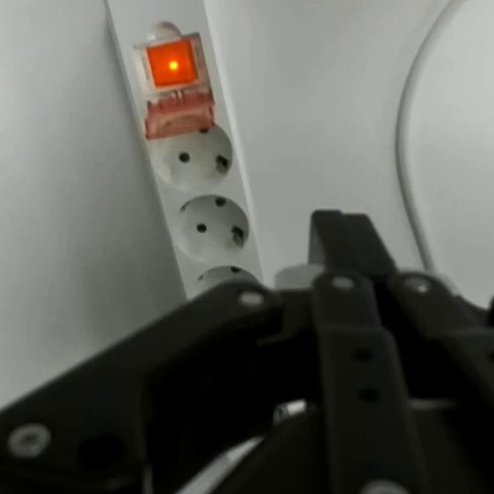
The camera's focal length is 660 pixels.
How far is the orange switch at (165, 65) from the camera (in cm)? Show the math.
Actual size: about 2.2 cm
Opposite edges: (149, 69), (194, 59)
Size in pixels = sqrt((194 - 149)^2 + (69 - 59)^2) = 46 px
Depth = focal length * actual size / size in pixels = 660 * 2.2 / 46 = 31.6 cm
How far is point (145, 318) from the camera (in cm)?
41.2
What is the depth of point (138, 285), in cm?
40.3
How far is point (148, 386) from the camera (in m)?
0.096
